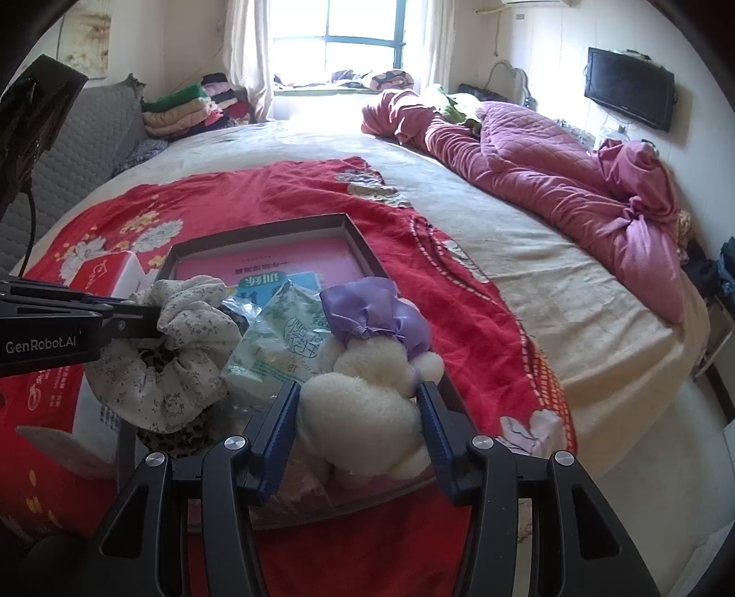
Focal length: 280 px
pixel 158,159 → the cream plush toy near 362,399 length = 1.414m
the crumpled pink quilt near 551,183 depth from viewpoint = 0.442m
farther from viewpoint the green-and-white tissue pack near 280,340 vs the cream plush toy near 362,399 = the green-and-white tissue pack
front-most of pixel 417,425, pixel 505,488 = pixel 505,488
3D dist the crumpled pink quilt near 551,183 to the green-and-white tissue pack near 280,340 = 0.595m
